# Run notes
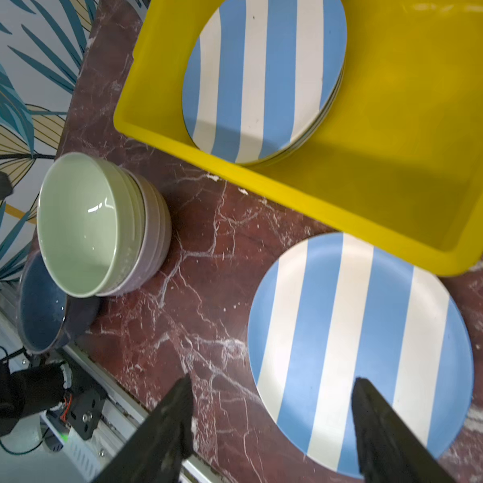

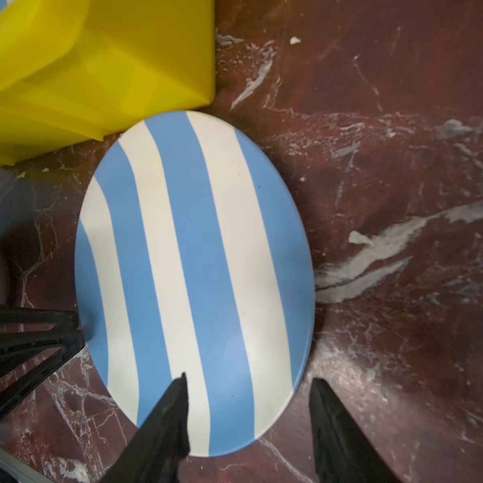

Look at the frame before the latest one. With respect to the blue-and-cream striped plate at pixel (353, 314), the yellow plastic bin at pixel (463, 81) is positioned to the right in the frame.
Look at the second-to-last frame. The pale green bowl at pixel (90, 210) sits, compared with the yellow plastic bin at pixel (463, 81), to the left in the photo.
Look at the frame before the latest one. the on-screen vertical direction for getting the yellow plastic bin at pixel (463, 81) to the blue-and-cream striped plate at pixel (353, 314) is down
